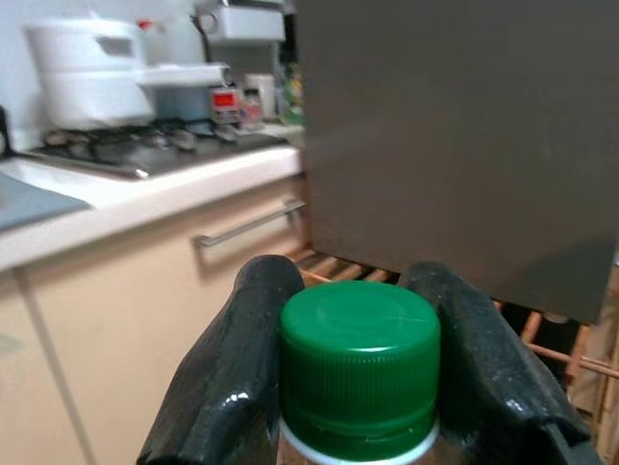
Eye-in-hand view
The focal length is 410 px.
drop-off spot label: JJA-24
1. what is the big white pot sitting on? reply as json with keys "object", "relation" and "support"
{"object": "white pot", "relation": "on", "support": "stove"}
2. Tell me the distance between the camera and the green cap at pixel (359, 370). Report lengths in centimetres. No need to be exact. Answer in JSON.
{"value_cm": 6}
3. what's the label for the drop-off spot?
JJA-24
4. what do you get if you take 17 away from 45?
28
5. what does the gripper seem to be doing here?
gripping something by its cap
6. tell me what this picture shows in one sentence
a close-up of a green screw cap between two black gripper fingers, with a blurry kitchen counter, a stove and a white pot behind it.
